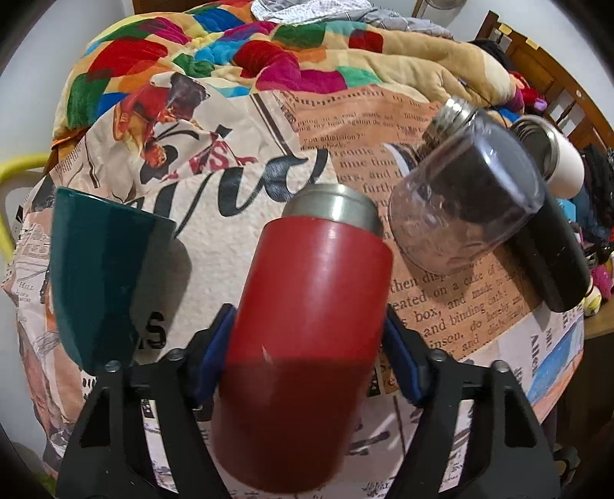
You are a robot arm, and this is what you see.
please estimate depth for the surface at (401, 365)
Report lengths in cm. 7.5 centimeters
Is it the surface at (386, 263) or the surface at (236, 101) that's closer to the camera? the surface at (386, 263)
Taking depth into account, what's the distance between the surface at (236, 101) and the surface at (337, 248), in cm? 30.1 centimeters
Say the depth of the surface at (431, 340). Report lengths in cm. 12.6 centimeters
Say the depth of the surface at (476, 206). Report lengths in cm. 8.6 centimeters
